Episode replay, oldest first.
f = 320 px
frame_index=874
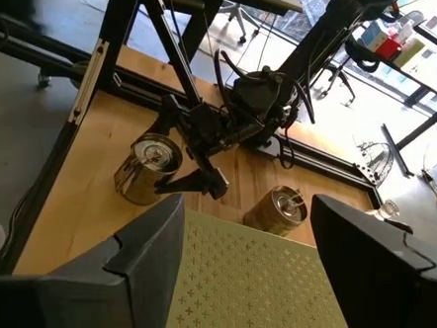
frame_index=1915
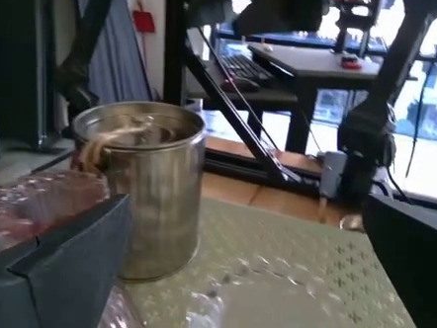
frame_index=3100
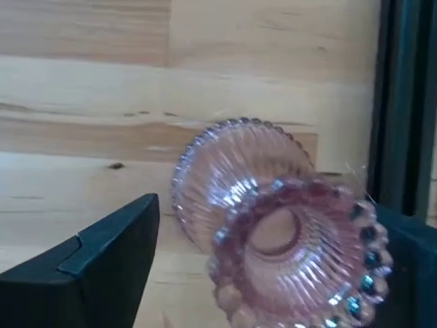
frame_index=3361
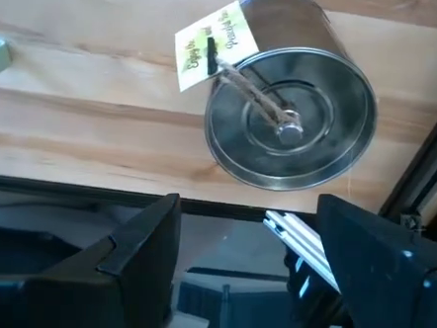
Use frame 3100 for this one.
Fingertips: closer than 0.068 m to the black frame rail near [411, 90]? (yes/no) No.
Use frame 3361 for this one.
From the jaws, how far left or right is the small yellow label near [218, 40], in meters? Left: 0.013 m.
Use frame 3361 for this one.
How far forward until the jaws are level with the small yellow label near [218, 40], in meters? 0.059 m.
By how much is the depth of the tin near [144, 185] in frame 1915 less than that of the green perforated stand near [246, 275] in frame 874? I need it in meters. 0.180 m.
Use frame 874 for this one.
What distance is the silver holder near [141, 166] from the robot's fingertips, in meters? 0.365 m.
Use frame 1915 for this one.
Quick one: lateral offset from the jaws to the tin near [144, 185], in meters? Left: 0.052 m.
